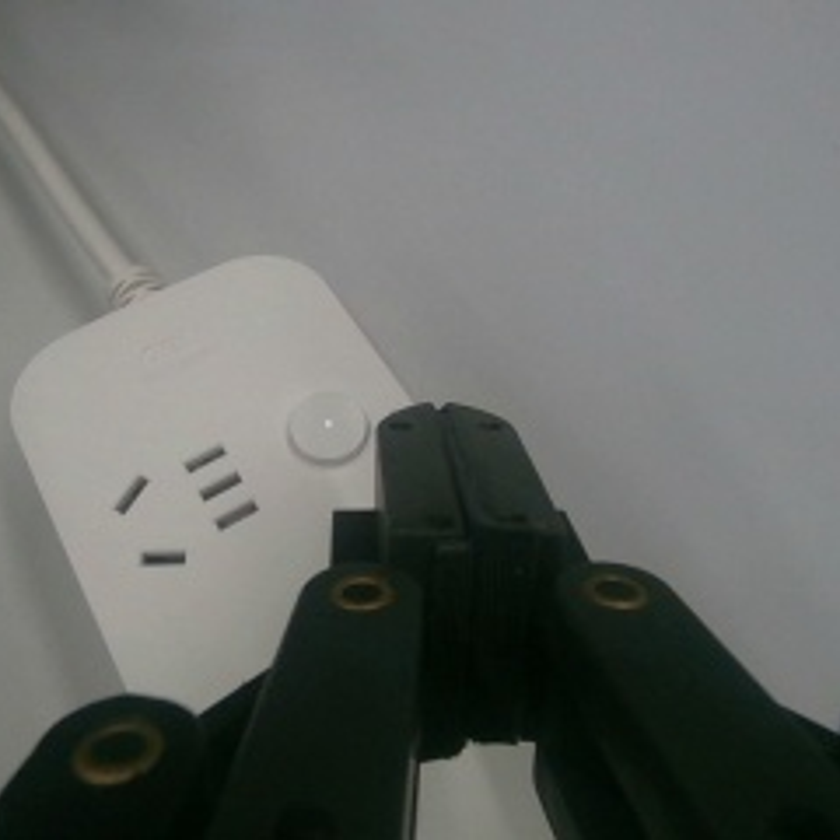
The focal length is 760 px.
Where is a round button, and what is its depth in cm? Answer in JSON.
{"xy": [327, 418], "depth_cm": 14.1}
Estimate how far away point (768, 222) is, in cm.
20.9
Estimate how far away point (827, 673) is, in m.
0.151
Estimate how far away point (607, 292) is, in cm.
19.6
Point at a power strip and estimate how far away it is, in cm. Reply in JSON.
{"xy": [201, 407], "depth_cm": 14.4}
